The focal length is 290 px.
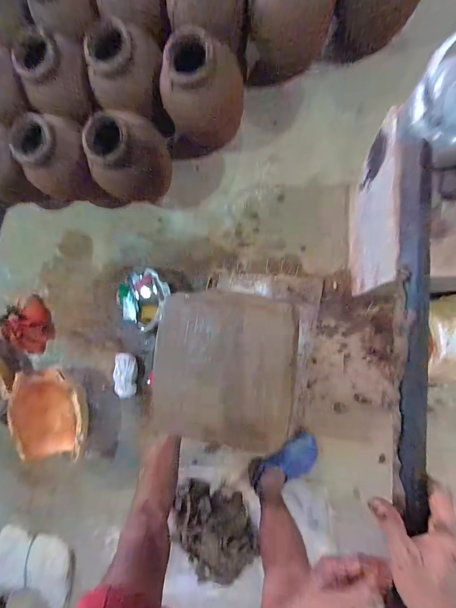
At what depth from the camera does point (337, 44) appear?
0.897 metres

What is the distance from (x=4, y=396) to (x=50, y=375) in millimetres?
178

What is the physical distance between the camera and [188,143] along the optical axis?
996 mm

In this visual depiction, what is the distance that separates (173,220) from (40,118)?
0.473m

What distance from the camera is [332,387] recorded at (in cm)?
96.6

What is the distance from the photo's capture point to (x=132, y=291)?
1.084 metres

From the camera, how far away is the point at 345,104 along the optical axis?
3.056ft

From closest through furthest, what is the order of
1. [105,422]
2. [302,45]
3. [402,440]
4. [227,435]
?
[402,440] → [227,435] → [302,45] → [105,422]

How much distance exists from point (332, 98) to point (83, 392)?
136.4cm

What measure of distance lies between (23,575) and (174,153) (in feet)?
5.630

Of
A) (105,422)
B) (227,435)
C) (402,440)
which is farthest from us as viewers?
(105,422)

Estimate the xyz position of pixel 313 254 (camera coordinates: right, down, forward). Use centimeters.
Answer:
(29.8, -17.1, 99.3)

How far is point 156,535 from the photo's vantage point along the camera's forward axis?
23.31 inches

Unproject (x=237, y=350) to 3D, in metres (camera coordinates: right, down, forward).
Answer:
(0.024, 0.118, 0.723)

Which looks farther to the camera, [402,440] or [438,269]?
[438,269]

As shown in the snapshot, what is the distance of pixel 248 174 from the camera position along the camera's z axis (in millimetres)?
1036

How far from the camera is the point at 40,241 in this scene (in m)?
1.168

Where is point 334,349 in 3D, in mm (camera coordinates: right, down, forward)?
(359, 155, 969)

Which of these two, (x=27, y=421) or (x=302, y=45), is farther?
(x=27, y=421)

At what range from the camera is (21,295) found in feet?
3.744

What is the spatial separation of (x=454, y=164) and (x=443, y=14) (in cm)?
57.7

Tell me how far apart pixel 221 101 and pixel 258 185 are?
0.290 m
